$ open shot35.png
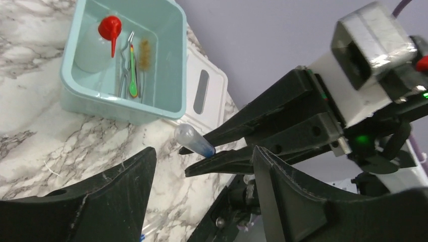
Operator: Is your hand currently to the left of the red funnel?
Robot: No
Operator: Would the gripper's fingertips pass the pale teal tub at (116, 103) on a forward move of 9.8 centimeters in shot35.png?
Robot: No
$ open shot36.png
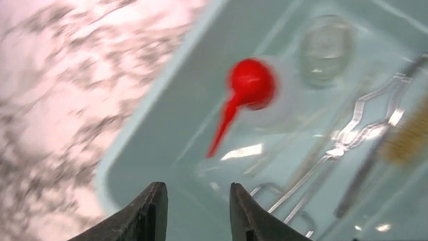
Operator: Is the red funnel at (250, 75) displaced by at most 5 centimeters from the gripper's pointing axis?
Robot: Yes
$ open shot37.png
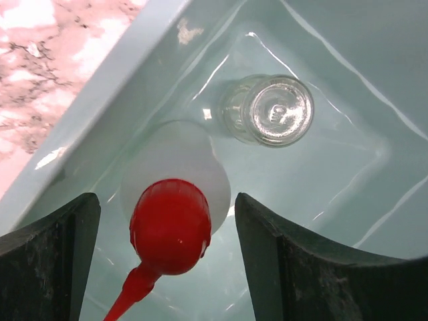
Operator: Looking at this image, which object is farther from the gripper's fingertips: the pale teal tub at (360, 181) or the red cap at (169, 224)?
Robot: The pale teal tub
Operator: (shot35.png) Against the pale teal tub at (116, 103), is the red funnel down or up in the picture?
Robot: Up
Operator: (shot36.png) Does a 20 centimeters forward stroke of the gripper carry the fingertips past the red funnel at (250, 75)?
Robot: Yes
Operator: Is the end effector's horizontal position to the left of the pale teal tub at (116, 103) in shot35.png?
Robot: No
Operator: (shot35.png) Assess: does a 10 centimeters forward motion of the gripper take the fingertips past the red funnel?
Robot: No
